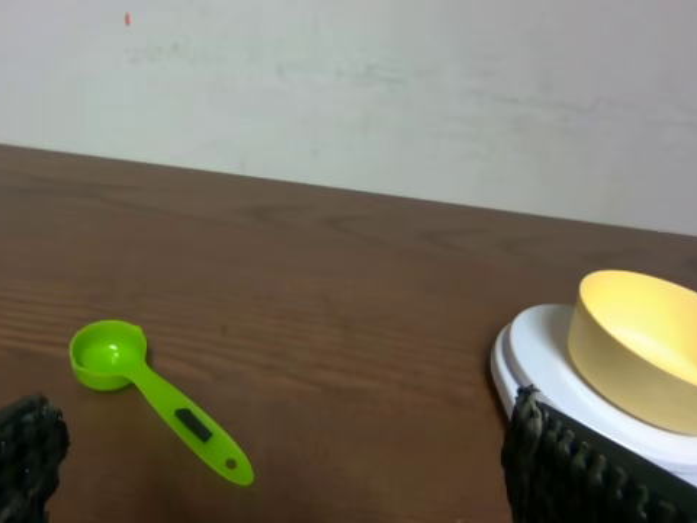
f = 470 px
**how far is the yellow bowl at 658,342 off the gripper centerline, left or right? Use a full sentence.**
The arm's lateral step to align the jaws with the yellow bowl at 658,342 is 265 millimeters right.

**What's the left-right separation from the fingertips to the scoop at 109,342? Use a full sentence.**
Measured sideways from the fingers, the position of the scoop at 109,342 is 119 millimeters left.

**How far left or right of the fingertips is the white scale at 529,361? Use a full sentence.**
Centering the tool tip on the white scale at 529,361 calls for a sideways translation of 162 millimeters right.

**Would the scoop at 109,342 remain out ahead of the end effector after it moves 100 millimeters forward? Answer yes or no.**
yes

